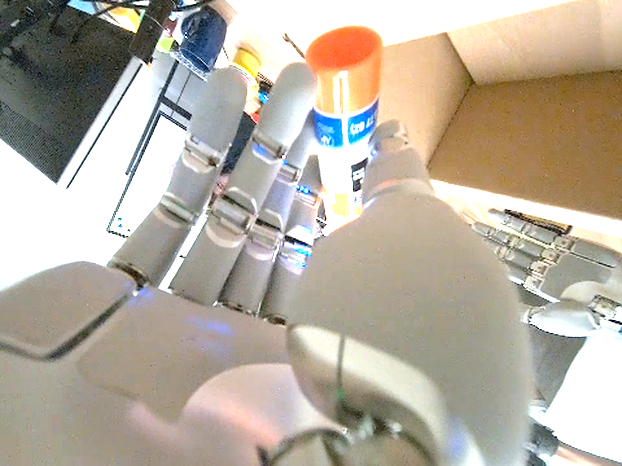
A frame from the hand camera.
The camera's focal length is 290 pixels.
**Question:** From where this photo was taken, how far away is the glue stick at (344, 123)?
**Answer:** 11.3 cm.

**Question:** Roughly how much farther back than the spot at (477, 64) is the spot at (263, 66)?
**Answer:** 41.2 cm.

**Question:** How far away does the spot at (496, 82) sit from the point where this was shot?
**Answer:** 36.2 cm.

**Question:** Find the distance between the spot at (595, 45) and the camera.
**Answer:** 27.5 cm.

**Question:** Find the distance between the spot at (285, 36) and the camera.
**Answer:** 49.0 cm.

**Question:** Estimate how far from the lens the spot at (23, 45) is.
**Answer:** 65.9 cm.

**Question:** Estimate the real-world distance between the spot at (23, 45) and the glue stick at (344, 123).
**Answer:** 98.9 cm.

